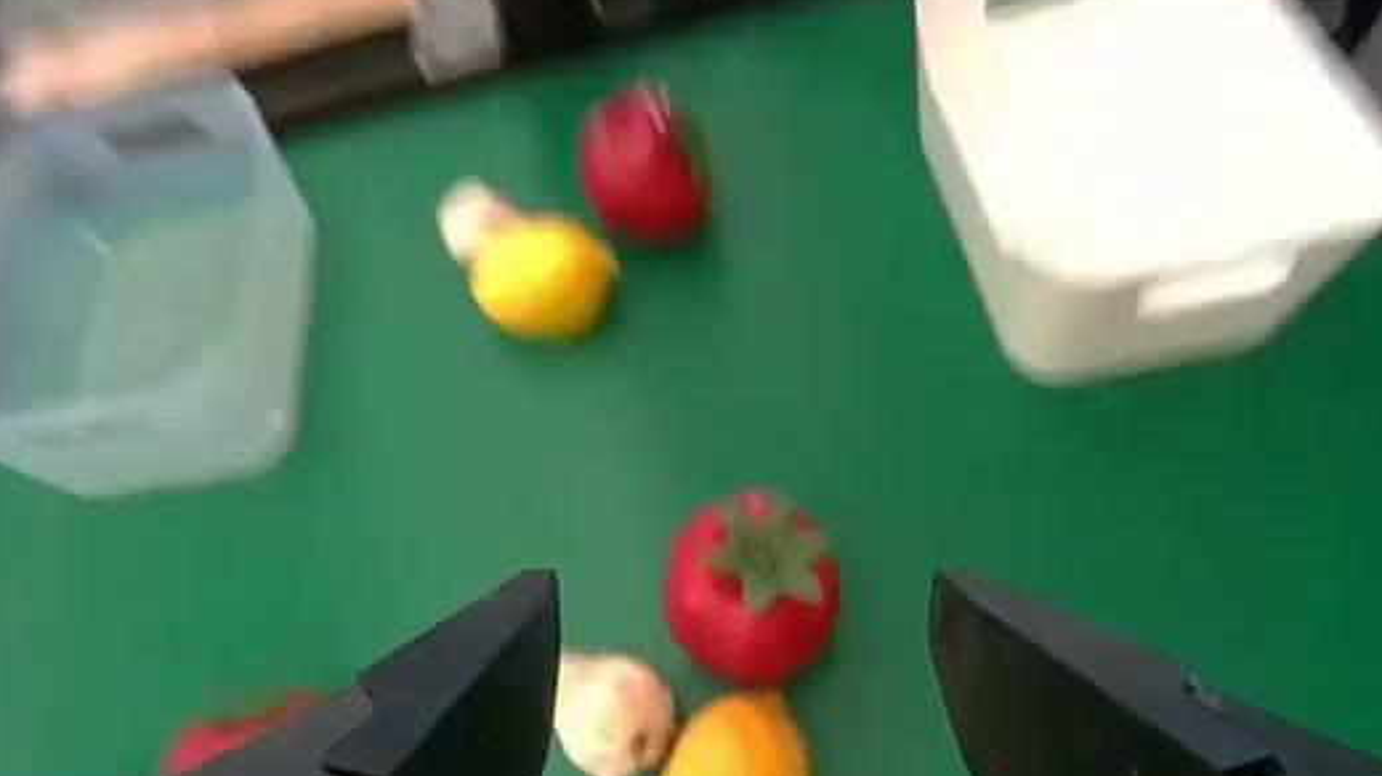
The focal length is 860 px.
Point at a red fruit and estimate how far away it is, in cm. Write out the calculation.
Position in the image: (756, 572)
Endpoints: (752, 490), (752, 684)
Size in pixels = 684 - 490 = 194 px
True size ≈ 7.0 cm
Distance = focal length * true size / size in pixels = 860 * 7.0 / 194 = 31.0 cm
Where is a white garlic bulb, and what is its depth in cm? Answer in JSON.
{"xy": [612, 718], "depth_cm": 30.6}
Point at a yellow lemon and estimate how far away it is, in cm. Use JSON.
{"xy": [737, 772], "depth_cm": 28.5}
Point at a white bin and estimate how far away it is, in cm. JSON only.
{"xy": [1168, 155], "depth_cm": 33.2}
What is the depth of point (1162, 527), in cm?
34.6
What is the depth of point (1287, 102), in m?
0.327
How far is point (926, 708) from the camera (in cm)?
33.0
